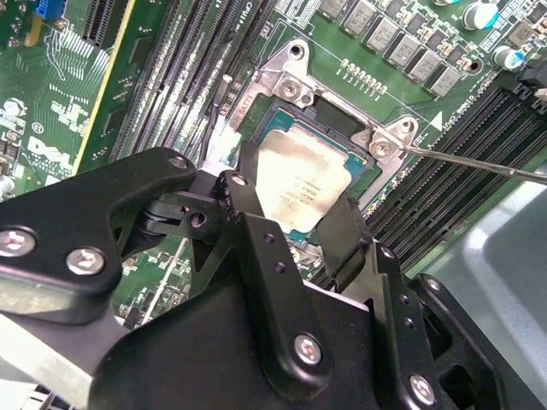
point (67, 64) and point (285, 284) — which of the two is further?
point (67, 64)

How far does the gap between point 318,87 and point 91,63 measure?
0.09 meters

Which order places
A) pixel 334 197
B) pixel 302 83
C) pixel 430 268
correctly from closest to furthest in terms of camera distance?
1. pixel 302 83
2. pixel 334 197
3. pixel 430 268

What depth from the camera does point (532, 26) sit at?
4.93 inches

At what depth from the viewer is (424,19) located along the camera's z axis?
125mm

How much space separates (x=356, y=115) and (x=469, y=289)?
98mm

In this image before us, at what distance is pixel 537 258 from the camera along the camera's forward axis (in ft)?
0.46

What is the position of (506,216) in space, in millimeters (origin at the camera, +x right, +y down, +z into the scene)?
(113, 6, 162)

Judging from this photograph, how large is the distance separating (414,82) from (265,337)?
12.0cm

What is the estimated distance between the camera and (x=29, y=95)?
146 mm

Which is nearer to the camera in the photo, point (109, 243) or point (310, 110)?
point (109, 243)

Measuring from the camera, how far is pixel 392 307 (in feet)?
0.29

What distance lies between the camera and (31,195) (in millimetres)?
68

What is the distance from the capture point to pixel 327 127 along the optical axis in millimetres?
145

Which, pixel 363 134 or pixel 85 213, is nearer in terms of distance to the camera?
pixel 85 213

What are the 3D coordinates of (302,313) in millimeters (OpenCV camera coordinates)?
(6, 22, 68)

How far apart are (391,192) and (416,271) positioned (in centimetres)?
5.3

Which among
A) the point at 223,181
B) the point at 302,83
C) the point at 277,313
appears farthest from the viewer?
the point at 302,83

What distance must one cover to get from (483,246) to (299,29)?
0.437 ft

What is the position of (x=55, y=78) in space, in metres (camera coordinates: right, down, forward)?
(-0.092, -0.053, 0.142)

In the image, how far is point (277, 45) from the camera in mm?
132

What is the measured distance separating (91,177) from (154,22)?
0.07m

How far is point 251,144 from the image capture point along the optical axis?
5.66 inches
